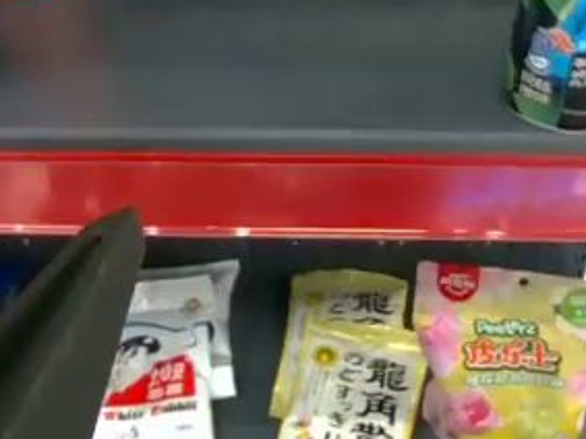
Does the gap between the lens and pixel (326, 73) exceed 500 millimeters? (Y/N)
N
Does the gap between the lens and pixel (522, 425) exceed 400 millimeters? (Y/N)
Y
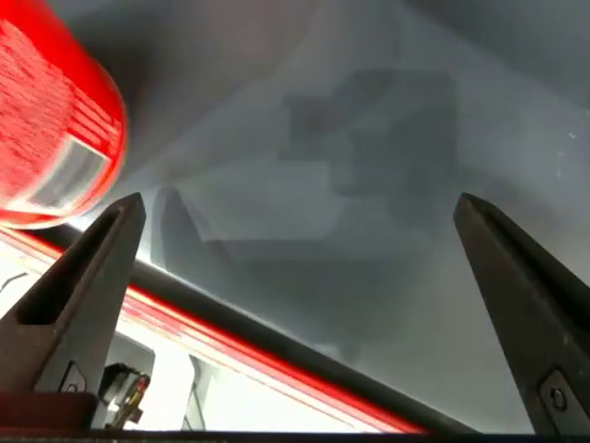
Does the gap between the lens and pixel (16, 198) exceed 200 millimeters? (Y/N)
N
Does the gap between the lens and pixel (523, 272) exceed 130 millimeters? (Y/N)
N
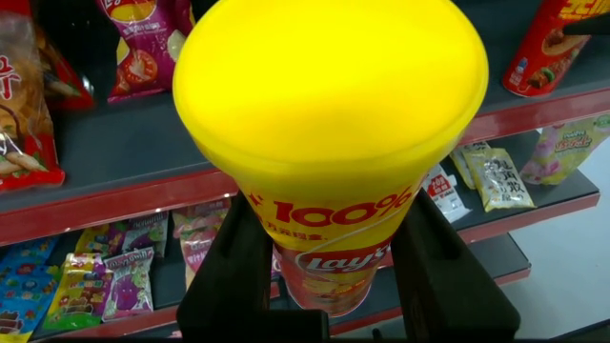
Does the gap between the lens and pixel (567, 241) exceed 3400 millimeters? (Y/N)
N
Does the gap between the lens and pixel (26, 217) exceed 840 millimeters? (Y/N)
N
